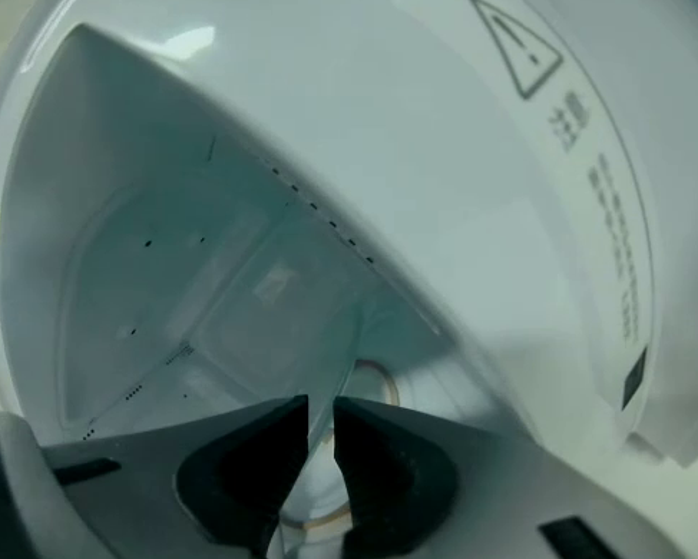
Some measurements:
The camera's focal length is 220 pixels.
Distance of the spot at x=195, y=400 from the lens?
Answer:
22.5cm from the camera.
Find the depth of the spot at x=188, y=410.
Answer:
About 20.6cm from the camera.
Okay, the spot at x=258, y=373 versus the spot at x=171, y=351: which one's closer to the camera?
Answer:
It looks like the spot at x=171, y=351 is nearer.
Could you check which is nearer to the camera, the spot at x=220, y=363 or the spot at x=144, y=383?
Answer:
That would be the spot at x=144, y=383.
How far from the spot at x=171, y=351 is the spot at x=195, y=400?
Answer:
Looks like 7.7cm.
